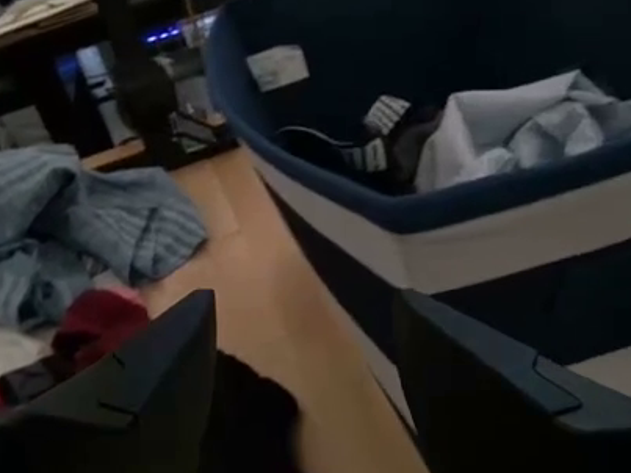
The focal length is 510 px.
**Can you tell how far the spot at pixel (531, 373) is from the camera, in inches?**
about 2.8 in

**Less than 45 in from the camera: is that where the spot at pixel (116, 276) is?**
yes

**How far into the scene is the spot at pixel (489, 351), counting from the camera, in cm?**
about 7.9 cm

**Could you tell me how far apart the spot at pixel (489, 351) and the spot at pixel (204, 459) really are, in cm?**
about 27.7 cm

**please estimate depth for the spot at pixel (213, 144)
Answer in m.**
about 0.782 m

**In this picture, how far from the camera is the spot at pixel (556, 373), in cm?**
about 7.3 cm

